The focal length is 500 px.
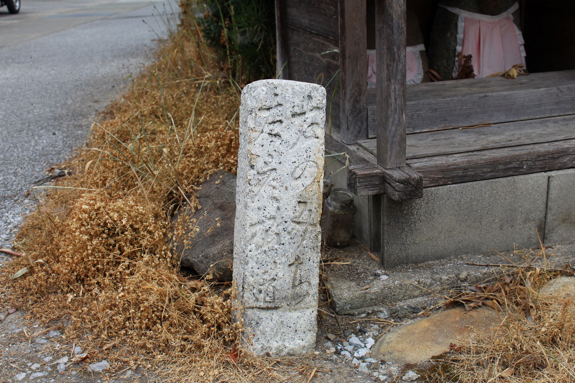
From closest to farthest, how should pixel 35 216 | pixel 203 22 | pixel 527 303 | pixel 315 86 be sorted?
pixel 315 86
pixel 527 303
pixel 35 216
pixel 203 22

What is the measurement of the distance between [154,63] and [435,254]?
17.0ft

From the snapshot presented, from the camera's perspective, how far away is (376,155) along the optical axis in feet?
9.17

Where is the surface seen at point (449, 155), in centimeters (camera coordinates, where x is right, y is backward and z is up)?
(90, -274, 20)

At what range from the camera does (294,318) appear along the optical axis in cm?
223

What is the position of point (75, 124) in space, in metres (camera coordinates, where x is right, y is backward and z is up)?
(-2.31, -5.42, 0.74)

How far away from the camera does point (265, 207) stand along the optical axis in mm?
2061

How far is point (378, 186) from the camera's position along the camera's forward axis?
2547mm

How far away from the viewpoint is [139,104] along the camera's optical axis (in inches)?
189

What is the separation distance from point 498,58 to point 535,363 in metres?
2.81

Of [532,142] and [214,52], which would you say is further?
[214,52]

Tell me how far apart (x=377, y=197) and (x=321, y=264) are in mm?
485

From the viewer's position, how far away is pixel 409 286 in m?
2.62

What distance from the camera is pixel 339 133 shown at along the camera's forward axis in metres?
3.29

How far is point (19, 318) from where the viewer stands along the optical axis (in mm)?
2586

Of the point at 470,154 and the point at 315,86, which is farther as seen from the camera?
the point at 470,154

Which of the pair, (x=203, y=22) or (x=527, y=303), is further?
(x=203, y=22)

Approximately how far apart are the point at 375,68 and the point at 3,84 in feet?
17.8

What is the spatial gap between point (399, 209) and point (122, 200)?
1662 mm

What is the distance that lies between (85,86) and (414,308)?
18.7ft

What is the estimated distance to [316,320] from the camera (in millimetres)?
2320

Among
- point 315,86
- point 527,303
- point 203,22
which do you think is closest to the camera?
point 315,86

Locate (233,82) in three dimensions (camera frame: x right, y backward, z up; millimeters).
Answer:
(-546, -5004, 1103)
